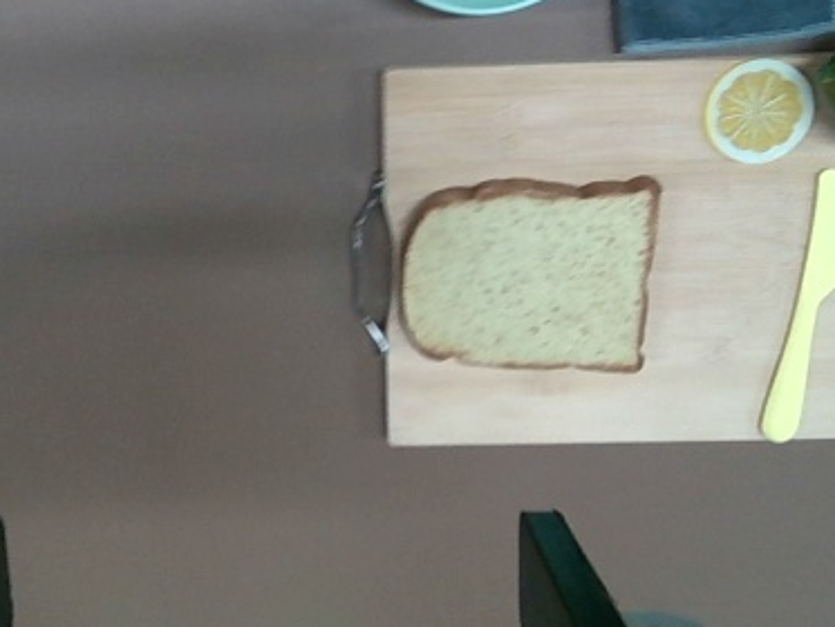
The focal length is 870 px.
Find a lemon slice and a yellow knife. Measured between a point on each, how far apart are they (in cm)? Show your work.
Lemon slice: pixel (762, 97), depth: about 46.7 cm
Yellow knife: pixel (822, 274), depth: about 49.8 cm
Offset in the image plane: about 11.1 cm
Depth offset = 49.8 - 46.7 = 3.1 cm
Total distance = sqrt(offset in the image plane^2 + depth offset^2) = sqrt(11.1^2 + 3.1^2) = 11.5 cm
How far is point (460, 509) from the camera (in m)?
0.567
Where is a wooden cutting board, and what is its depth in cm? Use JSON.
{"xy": [578, 124], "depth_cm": 47.9}
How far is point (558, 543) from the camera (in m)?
0.133
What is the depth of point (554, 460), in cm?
55.2
